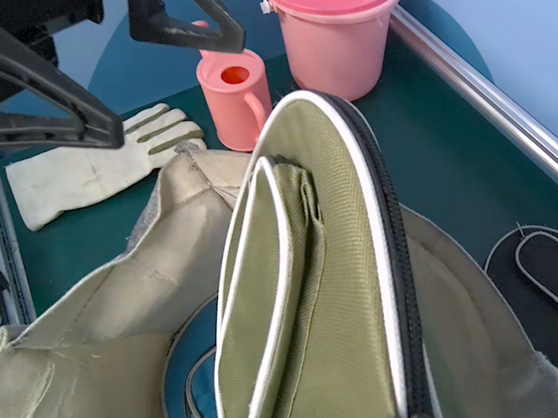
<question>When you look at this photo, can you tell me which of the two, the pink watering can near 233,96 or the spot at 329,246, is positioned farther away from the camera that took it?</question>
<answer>pink watering can near 233,96</answer>
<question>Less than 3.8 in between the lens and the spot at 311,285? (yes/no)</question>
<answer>no</answer>
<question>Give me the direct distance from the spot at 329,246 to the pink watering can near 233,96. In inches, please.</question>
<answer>20.5</answer>
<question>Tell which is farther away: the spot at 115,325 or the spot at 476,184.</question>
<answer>spot at 476,184</answer>
